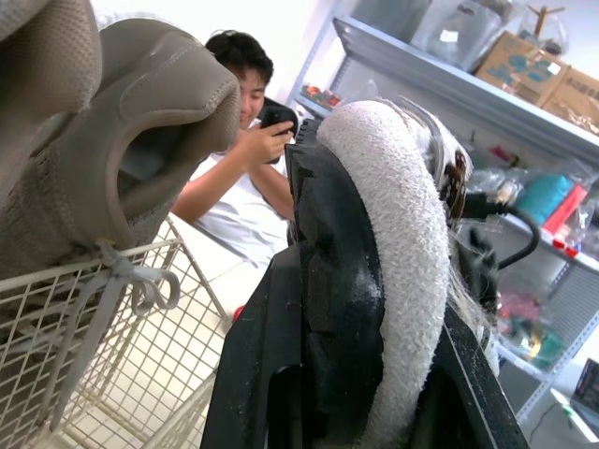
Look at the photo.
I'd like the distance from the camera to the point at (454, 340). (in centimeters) Depth: 6.2 centimeters.
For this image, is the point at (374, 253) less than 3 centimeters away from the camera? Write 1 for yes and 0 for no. 0
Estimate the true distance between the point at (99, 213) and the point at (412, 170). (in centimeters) The distance is about 13.7 centimeters.
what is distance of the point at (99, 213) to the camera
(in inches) Its depth is about 6.0 inches.
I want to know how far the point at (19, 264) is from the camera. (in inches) The point at (19, 264) sits about 6.2 inches away.
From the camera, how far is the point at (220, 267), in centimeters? Depth: 63.4 centimeters.
